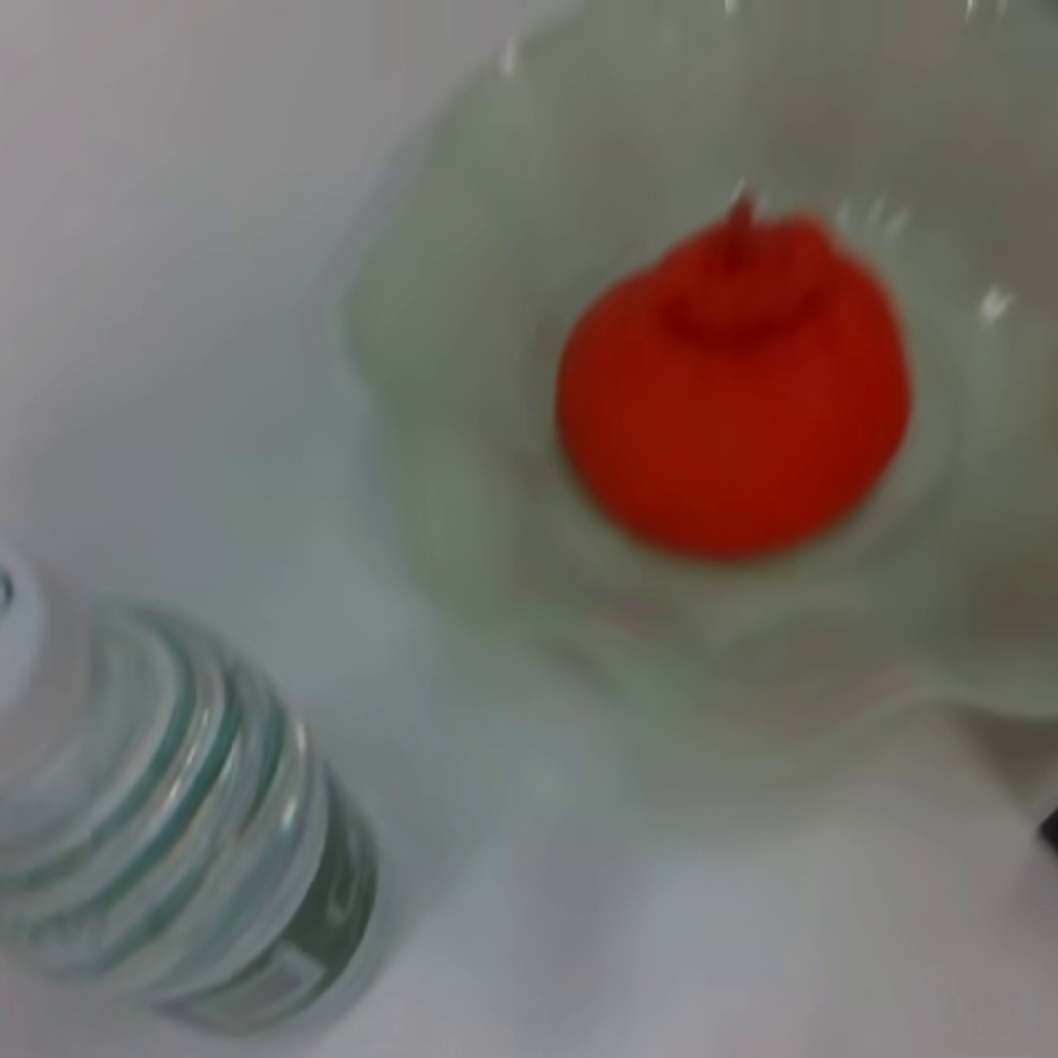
1. To carry the orange near (735, 406) over to the bottle near (98, 818), should the arm head toward the right side of the frame?
no
2. If the bottle near (98, 818) and the orange near (735, 406) got mixed up and traded places, where would the orange near (735, 406) sit relative to the bottle near (98, 818) afterward, right or left?
left
3. If a sonar at the camera pinged, whose echo would come back first, the orange near (735, 406) or the bottle near (98, 818)?
the bottle
